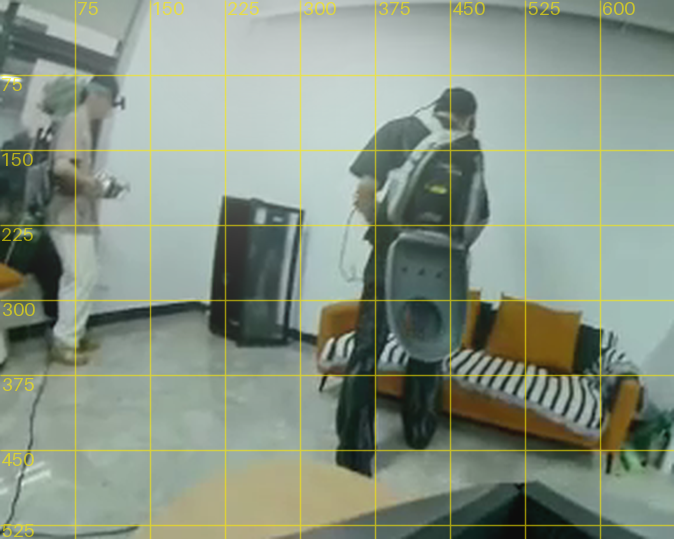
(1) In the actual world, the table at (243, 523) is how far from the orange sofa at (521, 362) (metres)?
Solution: 1.57 metres
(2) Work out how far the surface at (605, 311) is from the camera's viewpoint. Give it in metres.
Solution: 1.60 metres
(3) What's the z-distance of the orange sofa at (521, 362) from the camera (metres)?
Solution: 1.66 metres
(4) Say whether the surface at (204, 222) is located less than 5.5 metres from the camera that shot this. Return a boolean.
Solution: True
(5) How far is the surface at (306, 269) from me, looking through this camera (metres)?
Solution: 2.80 metres
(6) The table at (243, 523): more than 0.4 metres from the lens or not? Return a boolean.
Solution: True
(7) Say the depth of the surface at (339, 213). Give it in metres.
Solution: 2.62 metres
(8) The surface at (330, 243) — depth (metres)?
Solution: 2.67 metres
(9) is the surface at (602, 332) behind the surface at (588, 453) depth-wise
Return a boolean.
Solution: True
